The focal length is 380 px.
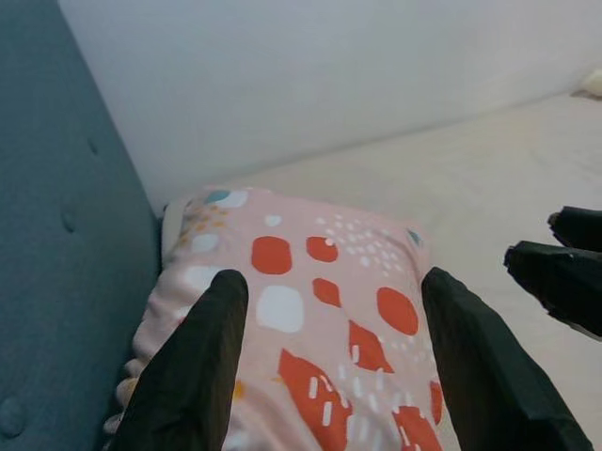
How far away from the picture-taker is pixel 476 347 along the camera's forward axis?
0.074 metres

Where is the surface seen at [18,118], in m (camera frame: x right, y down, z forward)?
(-0.261, -0.097, 0.348)

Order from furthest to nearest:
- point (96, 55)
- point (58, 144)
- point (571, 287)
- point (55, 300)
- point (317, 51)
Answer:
point (317, 51), point (96, 55), point (58, 144), point (55, 300), point (571, 287)

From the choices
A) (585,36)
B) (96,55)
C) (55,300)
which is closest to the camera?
(55,300)

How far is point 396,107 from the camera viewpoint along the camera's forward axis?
3.101ft

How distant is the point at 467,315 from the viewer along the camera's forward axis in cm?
8.1

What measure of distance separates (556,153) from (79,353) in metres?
0.952

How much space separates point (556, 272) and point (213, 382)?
12.6 cm

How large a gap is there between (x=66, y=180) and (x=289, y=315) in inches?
11.10

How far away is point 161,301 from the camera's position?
330mm

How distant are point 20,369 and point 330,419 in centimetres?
20.2

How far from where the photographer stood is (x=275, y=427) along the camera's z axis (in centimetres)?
23.1

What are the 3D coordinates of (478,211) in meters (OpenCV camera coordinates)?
(0.326, -0.024, 0.717)

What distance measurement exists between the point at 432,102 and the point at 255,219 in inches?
27.56

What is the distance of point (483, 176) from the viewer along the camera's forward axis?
0.805 metres

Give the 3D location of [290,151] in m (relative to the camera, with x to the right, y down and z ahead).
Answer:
(-0.033, -0.173, 0.914)

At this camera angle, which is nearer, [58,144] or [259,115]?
[58,144]

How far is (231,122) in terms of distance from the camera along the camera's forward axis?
0.834 m

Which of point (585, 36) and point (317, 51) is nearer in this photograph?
point (317, 51)

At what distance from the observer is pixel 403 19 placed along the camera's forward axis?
837 mm

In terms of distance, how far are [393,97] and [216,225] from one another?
0.655 metres

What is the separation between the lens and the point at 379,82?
35.29 inches

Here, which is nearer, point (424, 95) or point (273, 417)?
point (273, 417)
